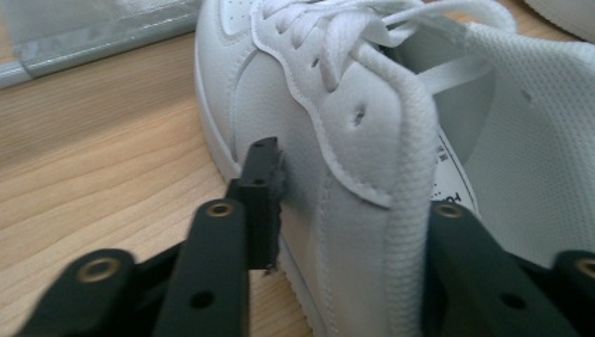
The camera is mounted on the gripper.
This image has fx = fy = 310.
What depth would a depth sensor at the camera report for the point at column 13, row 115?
16.5cm.
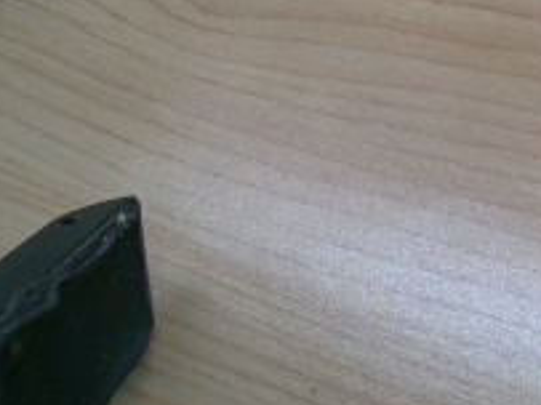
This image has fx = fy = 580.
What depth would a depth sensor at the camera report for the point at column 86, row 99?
12.7cm.
